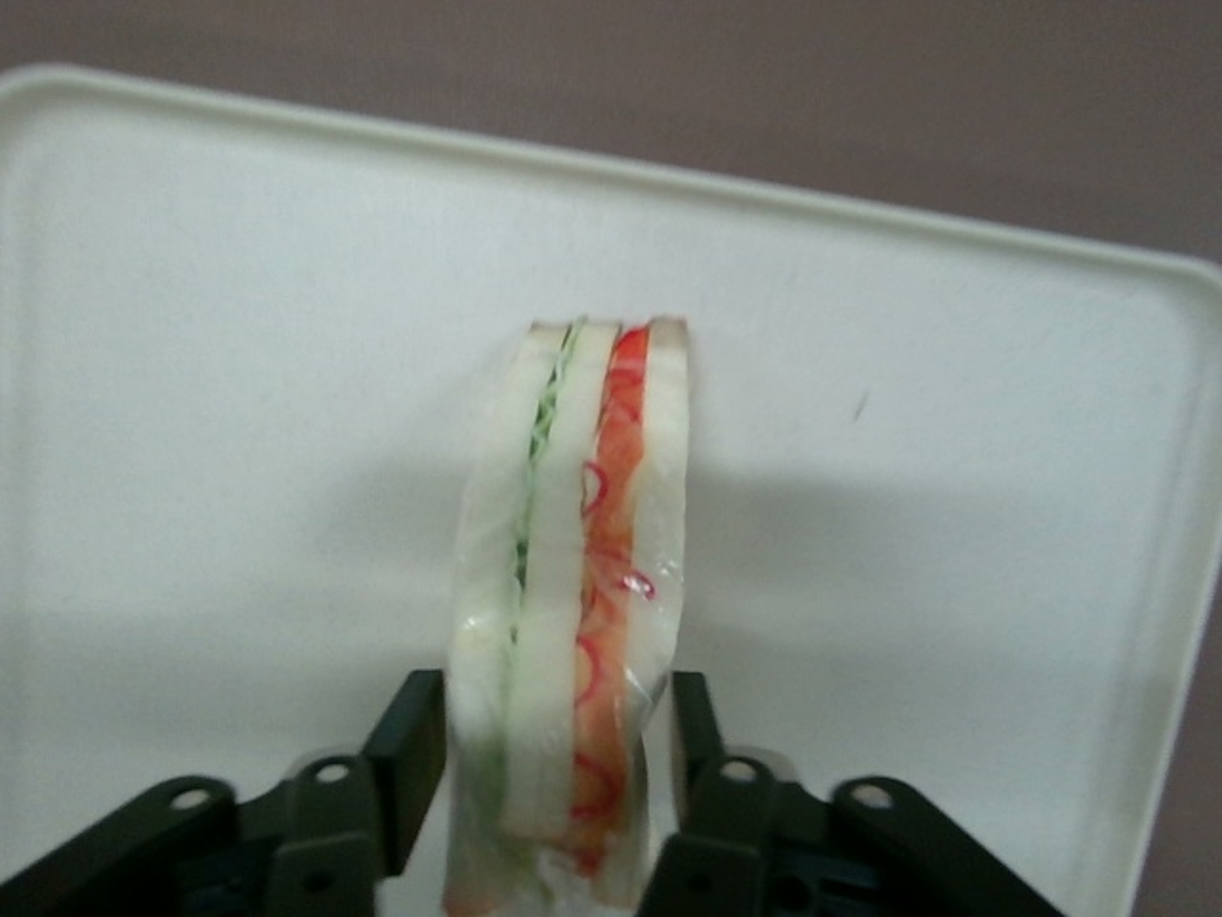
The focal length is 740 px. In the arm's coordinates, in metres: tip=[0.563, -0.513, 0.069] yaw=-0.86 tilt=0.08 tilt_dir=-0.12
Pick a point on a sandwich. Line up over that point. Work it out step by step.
Sandwich: pixel (573, 612)
Going straight down, the gripper lands at: (561, 705)
Offset right in the image: about 0.004 m
Offset up in the image: about 0.024 m
Image right, in the arm's axes = (cos(yaw), sin(yaw)) = (cos(-0.86), sin(-0.86)) = (0.652, -0.758)
Image up, in the arm's axes = (-sin(yaw), cos(yaw)) = (0.758, 0.652)
Move = offset right * image right + offset up * image up = 0.004 * (0.652, -0.758) + 0.024 * (0.758, 0.652) = (0.021, 0.013) m
Goal = tip + move = (0.563, -0.513) + (0.021, 0.013) = (0.584, -0.500) m
Distance to move = sqrt(0.021^2 + 0.013^2) = 0.025 m
Already lined up (within 0.02 m)? 0.025 >= 0.02, so no
